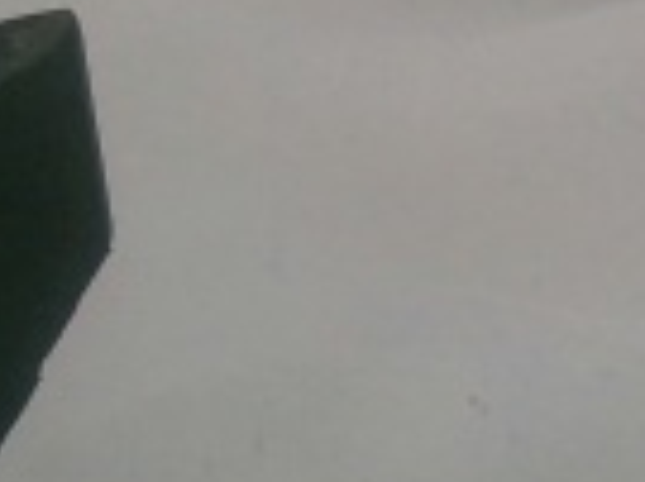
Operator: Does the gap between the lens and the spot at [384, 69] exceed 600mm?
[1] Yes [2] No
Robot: [2] No
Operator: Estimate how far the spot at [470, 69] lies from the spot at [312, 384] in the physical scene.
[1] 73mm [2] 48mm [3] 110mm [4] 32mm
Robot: [3] 110mm
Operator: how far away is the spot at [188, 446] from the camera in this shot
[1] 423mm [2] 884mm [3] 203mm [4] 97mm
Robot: [3] 203mm
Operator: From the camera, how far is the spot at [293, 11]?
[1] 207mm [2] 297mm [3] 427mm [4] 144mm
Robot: [2] 297mm
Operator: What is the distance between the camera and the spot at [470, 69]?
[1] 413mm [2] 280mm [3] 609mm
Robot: [2] 280mm
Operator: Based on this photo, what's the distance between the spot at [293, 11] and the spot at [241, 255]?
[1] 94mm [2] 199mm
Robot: [1] 94mm
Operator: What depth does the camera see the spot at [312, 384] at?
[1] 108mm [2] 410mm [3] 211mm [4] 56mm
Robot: [3] 211mm
